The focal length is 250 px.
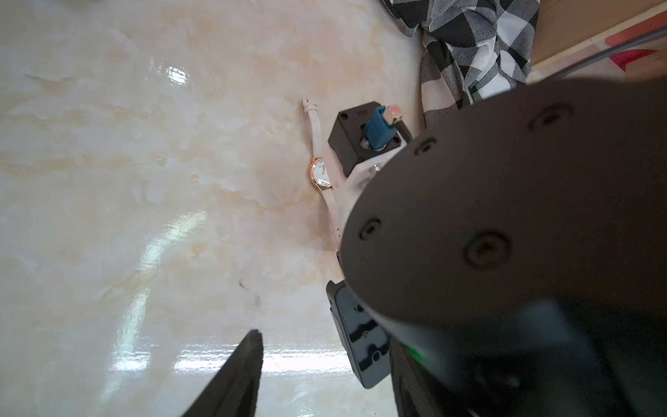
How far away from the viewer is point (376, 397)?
0.920 ft

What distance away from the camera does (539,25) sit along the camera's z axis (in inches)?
14.55

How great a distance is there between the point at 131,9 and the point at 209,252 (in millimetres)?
199

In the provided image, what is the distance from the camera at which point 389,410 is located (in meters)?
0.287

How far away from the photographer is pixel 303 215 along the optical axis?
251 mm

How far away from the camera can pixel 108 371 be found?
0.188m

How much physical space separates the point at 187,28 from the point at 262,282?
22.4 cm

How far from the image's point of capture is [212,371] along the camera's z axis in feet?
0.709

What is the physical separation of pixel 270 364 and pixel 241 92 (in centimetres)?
24.1

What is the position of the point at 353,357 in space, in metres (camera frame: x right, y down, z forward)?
(0.011, 0.076, 0.137)

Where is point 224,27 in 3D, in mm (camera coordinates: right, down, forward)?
(-101, -157, 224)

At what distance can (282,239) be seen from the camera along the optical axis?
242 mm

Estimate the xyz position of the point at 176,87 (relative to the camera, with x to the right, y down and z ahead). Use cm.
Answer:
(-13.5, -9.8, 20.8)

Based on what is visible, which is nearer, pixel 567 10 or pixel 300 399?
pixel 300 399

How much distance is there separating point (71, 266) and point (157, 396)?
115 mm

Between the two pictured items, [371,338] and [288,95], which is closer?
[371,338]

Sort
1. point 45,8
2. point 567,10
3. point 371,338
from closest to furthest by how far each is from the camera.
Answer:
point 371,338
point 45,8
point 567,10

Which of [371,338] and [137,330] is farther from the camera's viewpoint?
[137,330]

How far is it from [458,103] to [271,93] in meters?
0.209

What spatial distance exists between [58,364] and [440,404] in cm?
25.8

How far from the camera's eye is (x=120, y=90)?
0.631ft

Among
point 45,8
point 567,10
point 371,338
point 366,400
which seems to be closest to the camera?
point 371,338

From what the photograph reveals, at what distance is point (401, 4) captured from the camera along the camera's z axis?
0.269 meters
